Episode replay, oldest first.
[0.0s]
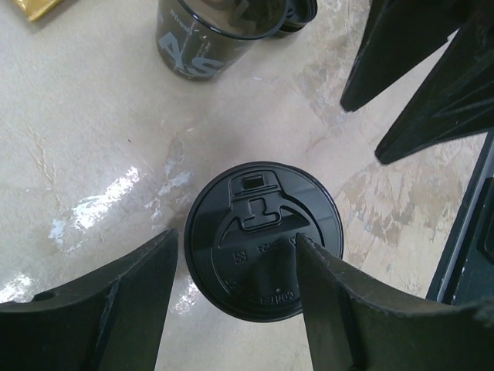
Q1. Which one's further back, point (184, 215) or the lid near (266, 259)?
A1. Point (184, 215).

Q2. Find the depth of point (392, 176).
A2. 37.0 cm.

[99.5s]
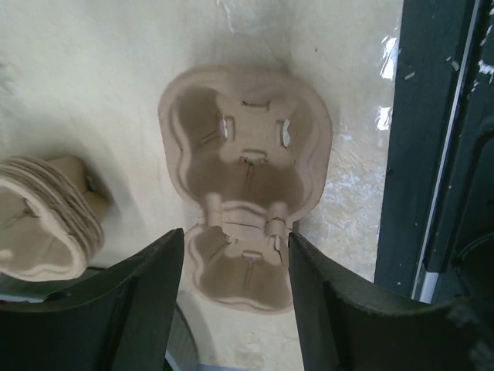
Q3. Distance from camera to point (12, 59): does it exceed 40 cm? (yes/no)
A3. No.

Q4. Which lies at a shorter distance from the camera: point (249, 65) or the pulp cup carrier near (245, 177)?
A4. Point (249, 65).

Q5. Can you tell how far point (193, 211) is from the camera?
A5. 28.0 cm.

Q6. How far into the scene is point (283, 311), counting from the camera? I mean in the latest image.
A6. 26.6 cm.

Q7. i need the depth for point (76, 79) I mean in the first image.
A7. 22.6 cm.

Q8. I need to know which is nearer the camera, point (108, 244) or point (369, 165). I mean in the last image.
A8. Point (369, 165).

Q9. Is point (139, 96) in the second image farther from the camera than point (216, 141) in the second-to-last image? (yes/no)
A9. No.

